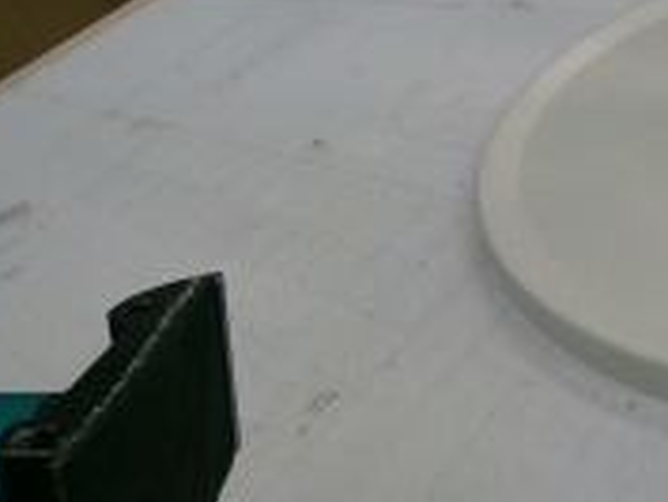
Judging by eye, pixel column 628, row 424 is eighteen centimetres from the camera.
From the lens, pixel column 477, row 16 is about thirty-nine centimetres away.
Along the optical axis, pixel column 66, row 345 lies beyond pixel column 662, row 477 by fourteen centimetres.
